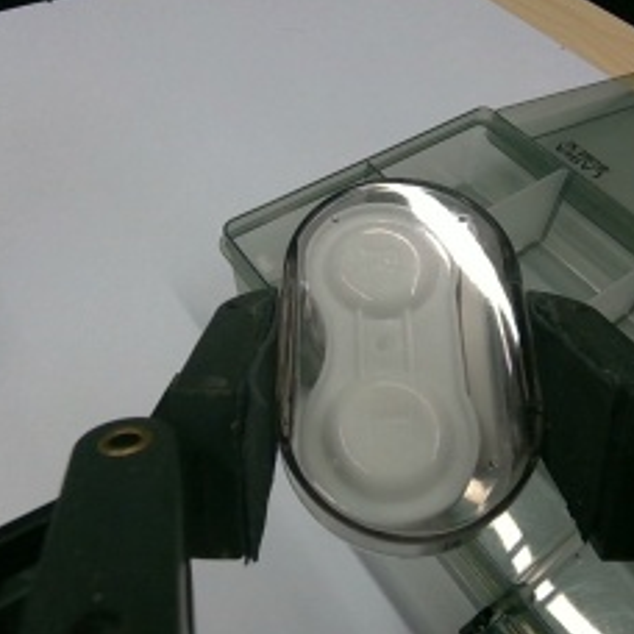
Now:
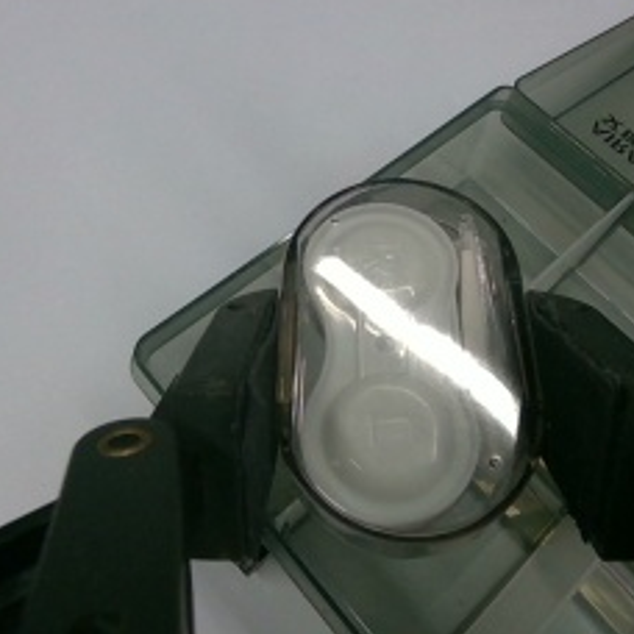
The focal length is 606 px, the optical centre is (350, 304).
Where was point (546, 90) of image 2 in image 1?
[525, 118]
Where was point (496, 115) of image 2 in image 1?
[480, 130]
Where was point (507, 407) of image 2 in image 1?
moved
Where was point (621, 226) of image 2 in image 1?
[566, 200]
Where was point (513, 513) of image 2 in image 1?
hidden
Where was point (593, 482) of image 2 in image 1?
on the gripper
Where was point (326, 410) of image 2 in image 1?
moved
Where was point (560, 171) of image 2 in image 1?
[524, 164]
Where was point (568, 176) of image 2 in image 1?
[529, 167]
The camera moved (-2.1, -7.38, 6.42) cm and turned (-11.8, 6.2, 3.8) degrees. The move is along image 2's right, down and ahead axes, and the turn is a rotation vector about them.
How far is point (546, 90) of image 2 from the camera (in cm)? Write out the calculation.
In image 1: (525, 118)
Lens distortion: small
Corrected for the turn = (525, 118) rotated by (11.8, -6.2, -3.8) degrees = (451, -33)
Parallax in y = -33 - 90 = -123 px
Pixels from centre = -33 - 304 = -337 px
Depth = (focal length * move down - pixels from centre * move ahead) / parallax = (606 * (-7.38) - (-337) * 6.42) / (-123) = (-4472.28 - (-2163.54)) / (-123) = -2308.74 / (-123) = 18.8 cm
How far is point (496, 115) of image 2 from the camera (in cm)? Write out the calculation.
In image 1: (480, 130)
Lens distortion: small
Corrected for the turn = (480, 130) rotated by (11.8, -6.2, -3.8) degrees = (404, -18)
Parallax in y = -18 - 115 = -133 px
Pixels from centre = -18 - 304 = -322 px
Depth = (focal length * move down - pixels from centre * move ahead) / parallax = (606 * (-7.38) - (-322) * 6.42) / (-133) = (-4472.28 - (-2067.24)) / (-133) = -2405.04 / (-133) = 18.1 cm
